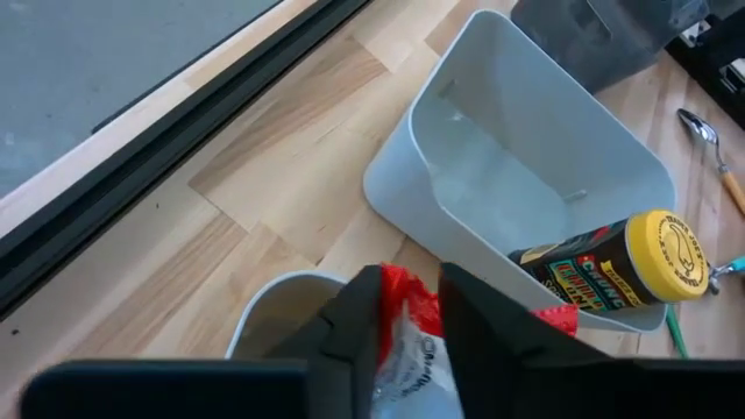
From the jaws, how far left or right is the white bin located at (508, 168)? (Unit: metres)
right by 0.100
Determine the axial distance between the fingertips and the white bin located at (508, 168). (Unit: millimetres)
214
